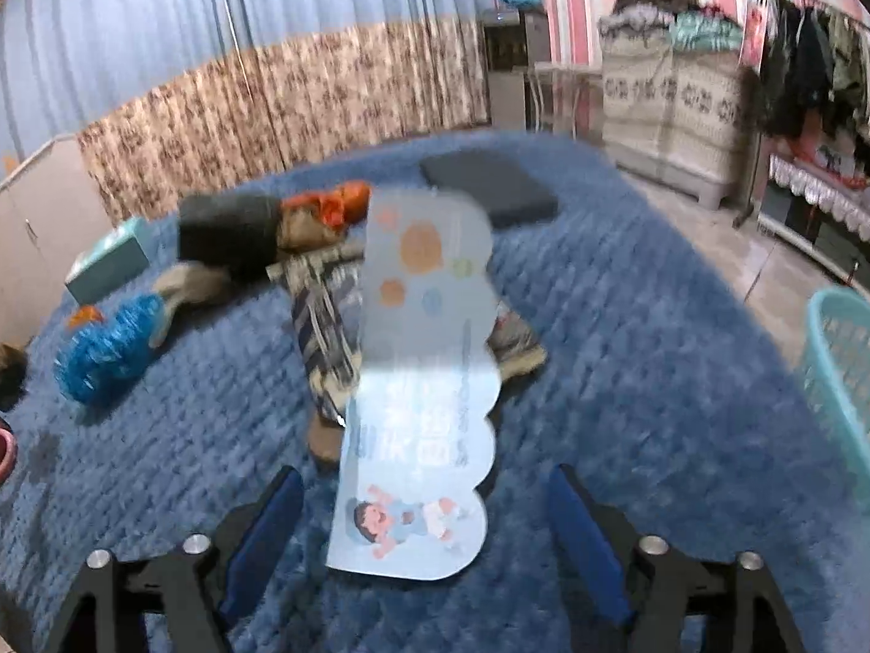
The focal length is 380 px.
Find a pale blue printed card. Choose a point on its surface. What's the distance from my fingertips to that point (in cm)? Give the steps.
Where the fingertips would meet: pixel (427, 469), depth ~ 12.9 cm
Pale blue printed card: pixel (409, 514), depth ~ 11.3 cm
Forward = object depth - fingertip depth = 11.3 - 12.9 = -1.6 cm
Right of the fingertips ~ -0.6 cm
Down from the fingertips ~ 1.1 cm
Distance = sqrt(forward**2 + right**2 + down**2) = sqrt((-1.6)**2 + (-0.6)**2 + 1.1**2) = 2.0 cm
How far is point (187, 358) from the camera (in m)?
0.20
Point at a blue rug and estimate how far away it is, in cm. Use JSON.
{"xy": [661, 392], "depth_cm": 14.0}
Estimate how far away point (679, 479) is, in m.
0.11
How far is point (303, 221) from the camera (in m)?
0.23
